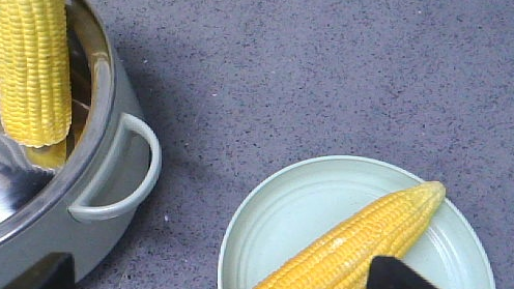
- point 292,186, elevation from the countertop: 0.018 m
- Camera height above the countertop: 0.399 m
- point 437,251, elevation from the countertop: 0.018 m
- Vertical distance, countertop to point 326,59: 0.000 m
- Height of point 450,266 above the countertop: 0.019 m
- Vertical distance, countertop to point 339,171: 0.021 m
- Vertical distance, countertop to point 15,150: 0.035 m
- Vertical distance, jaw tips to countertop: 0.278 m
